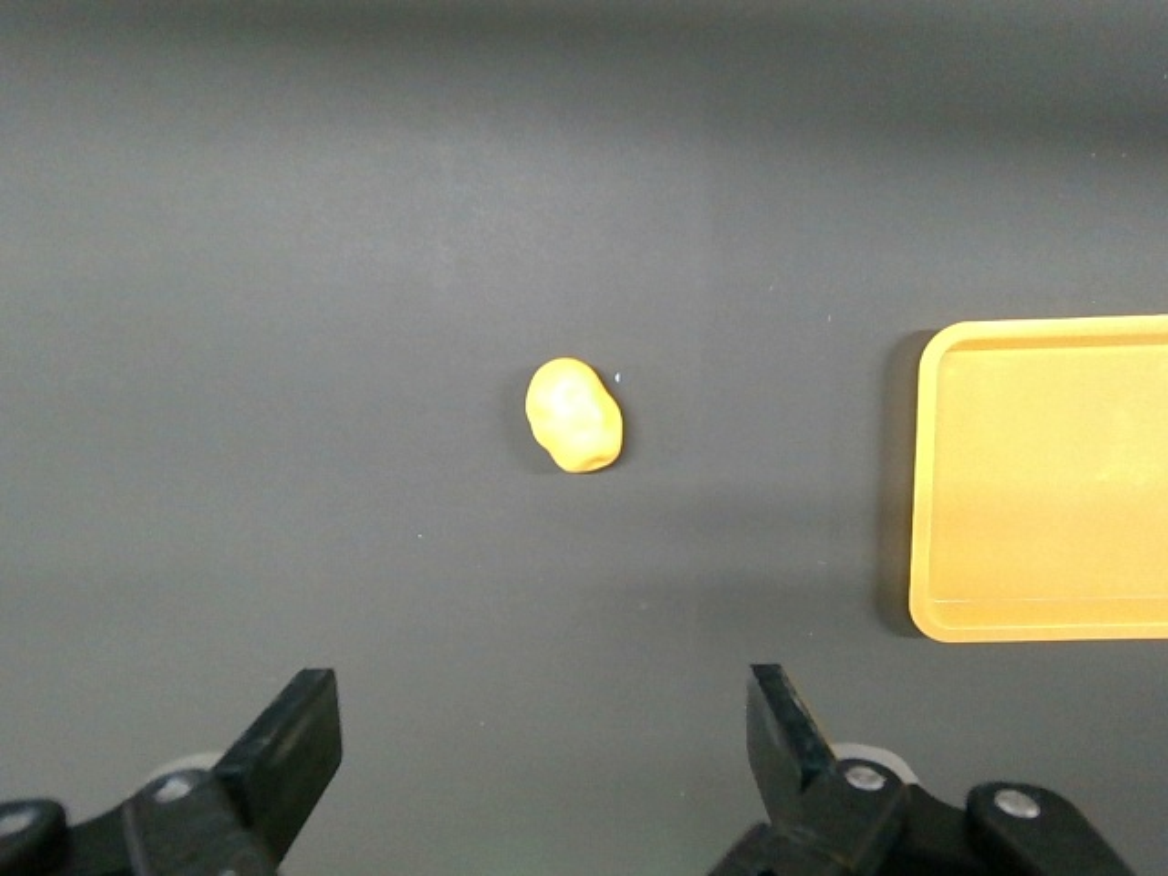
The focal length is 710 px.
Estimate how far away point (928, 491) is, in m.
0.57
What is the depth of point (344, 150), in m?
0.57
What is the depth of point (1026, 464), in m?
0.58
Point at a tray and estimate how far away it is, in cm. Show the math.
Pixel: (1041, 493)
Endpoints: (1039, 320), (1039, 639)
Size in the image = 639 - 320 = 319 px
Actual size ≈ 26.4 cm
Depth = focal length × actual size / size in the image = 710 × 26.4 / 319 = 58.8 cm
